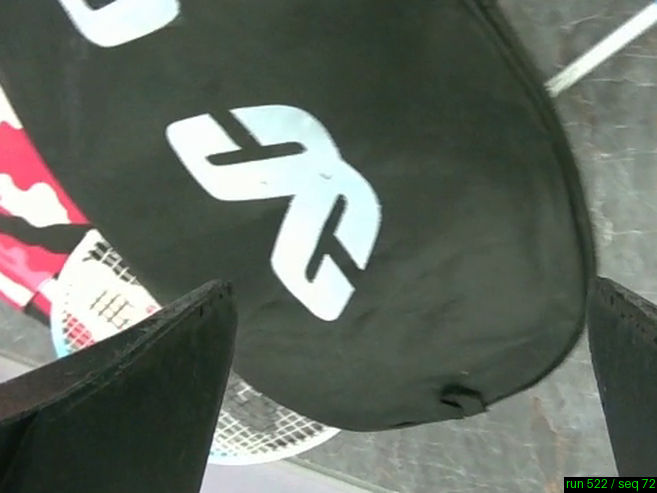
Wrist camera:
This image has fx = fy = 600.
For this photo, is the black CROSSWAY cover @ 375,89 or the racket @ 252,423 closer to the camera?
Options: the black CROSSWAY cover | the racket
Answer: the black CROSSWAY cover
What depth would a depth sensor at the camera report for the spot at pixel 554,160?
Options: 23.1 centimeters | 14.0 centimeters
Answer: 23.1 centimeters
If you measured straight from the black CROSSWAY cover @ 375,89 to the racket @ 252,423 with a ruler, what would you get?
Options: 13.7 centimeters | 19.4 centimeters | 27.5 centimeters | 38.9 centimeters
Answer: 27.5 centimeters
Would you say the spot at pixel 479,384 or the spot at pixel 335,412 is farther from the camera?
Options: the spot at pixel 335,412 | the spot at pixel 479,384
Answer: the spot at pixel 335,412
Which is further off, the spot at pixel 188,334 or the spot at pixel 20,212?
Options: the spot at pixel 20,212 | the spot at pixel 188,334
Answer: the spot at pixel 20,212
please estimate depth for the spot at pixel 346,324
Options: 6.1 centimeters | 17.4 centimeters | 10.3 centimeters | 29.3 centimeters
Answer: 29.3 centimeters
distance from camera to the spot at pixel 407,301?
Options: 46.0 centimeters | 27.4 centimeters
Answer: 27.4 centimeters
